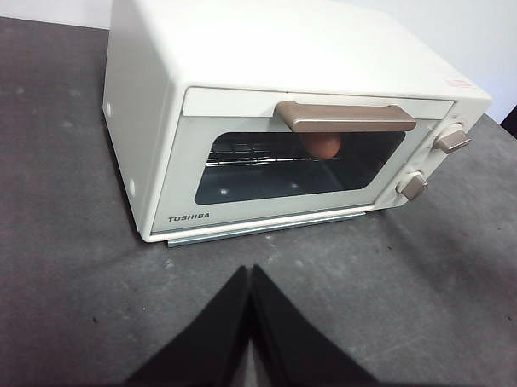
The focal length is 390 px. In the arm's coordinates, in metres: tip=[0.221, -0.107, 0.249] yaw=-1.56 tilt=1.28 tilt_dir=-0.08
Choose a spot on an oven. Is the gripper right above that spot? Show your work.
Oven: pixel (270, 55)
Going straight down, the gripper lands: below the image
Offset right in the image: about 0.019 m
Offset up in the image: about 0.234 m
Image right, in the arm's axes = (cos(yaw), sin(yaw)) = (cos(-1.56), sin(-1.56)) = (0.011, -1.000)
Image up, in the arm's axes = (-sin(yaw), cos(yaw)) = (1.000, 0.011)
Move = offset right * image right + offset up * image up = 0.019 * (0.011, -1.000) + 0.234 * (1.000, 0.011) = (0.234, -0.016) m
Goal = tip + move = (0.221, -0.107) + (0.234, -0.016) = (0.455, -0.123) m
Distance to move = sqrt(0.234^2 + (-0.016)^2) = 0.235 m
Lined up (within 0.02 m)? 0.235 >= 0.02, so no
